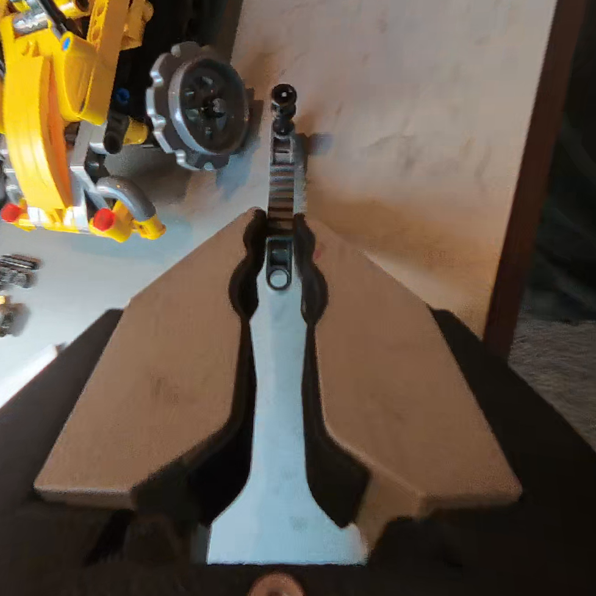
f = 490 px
Which is the more distant of the spot at (513, 476) and the black pin located at (283, 108)?
The black pin located at (283, 108)
How far away does the spot at (584, 221) sit from the point where this was shot? Roughly is fine.
27 centimetres
what is distance of the spot at (368, 318) to the camera
Roughly is fine.
9 centimetres
How much distance separates the camera from the spot at (27, 120)? Roughly is fine.
16 centimetres
What's the distance to the spot at (50, 217) from the camera position? Roughly is fine.
18 centimetres
Would the spot at (477, 528) be more than 10 centimetres from the camera in this shot?
No
Give me the depth of the spot at (213, 339). Roughly is fine.
9 centimetres
Compute the norm of the vector from the spot at (50, 217) to the black pin located at (283, 108). Roughly is fine.
10 centimetres
